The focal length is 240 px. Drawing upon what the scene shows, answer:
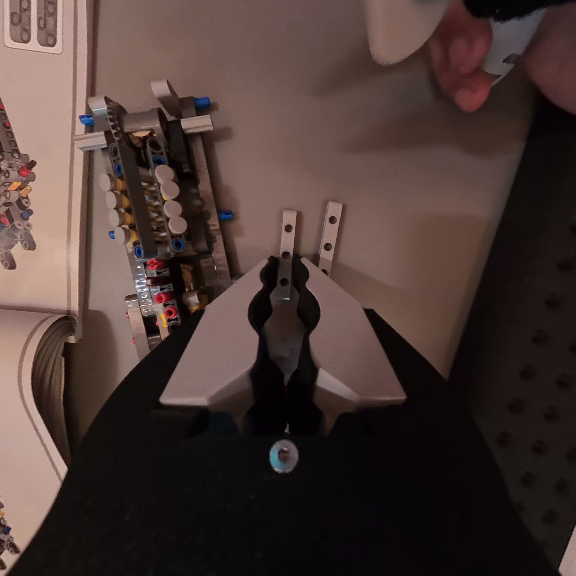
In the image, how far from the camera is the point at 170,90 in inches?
4.90

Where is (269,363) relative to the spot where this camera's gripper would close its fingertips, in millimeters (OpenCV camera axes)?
(-12, 63, 4)

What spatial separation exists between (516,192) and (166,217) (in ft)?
0.651

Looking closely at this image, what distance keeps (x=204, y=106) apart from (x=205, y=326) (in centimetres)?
13.0

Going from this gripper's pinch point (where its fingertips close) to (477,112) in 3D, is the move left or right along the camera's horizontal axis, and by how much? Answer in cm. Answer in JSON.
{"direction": "right", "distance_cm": 11.5}

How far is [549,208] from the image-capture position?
0.442ft

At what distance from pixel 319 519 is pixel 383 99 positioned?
192mm

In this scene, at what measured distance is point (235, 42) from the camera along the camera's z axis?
0.140 metres

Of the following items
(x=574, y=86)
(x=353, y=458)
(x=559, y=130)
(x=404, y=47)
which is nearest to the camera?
(x=353, y=458)

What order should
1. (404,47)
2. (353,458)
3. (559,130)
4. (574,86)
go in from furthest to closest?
1. (559,130)
2. (574,86)
3. (404,47)
4. (353,458)

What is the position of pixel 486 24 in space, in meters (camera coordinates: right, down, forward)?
(0.073, -0.098, 0.090)

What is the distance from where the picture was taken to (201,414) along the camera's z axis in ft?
0.201

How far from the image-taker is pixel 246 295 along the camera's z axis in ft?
0.340

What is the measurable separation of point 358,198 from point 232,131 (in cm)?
8.7

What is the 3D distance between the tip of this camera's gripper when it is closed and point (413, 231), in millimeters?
82

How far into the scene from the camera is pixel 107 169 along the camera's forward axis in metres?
0.139

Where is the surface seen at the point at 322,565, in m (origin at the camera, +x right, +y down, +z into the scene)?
(0.005, 0.043, 0.037)

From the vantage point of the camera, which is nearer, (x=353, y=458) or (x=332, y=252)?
(x=353, y=458)

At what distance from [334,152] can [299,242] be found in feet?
0.192

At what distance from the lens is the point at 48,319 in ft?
0.441

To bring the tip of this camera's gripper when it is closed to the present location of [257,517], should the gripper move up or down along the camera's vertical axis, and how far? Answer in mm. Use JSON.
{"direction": "down", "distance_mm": 54}

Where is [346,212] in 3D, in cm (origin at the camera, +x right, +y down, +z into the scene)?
(3.6, -4.7, 15.1)

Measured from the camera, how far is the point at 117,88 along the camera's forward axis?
0.461 feet

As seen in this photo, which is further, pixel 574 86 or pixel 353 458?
pixel 574 86

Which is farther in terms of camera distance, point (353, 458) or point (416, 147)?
point (416, 147)

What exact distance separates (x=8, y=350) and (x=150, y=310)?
0.067m

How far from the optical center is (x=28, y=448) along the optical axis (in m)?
0.137
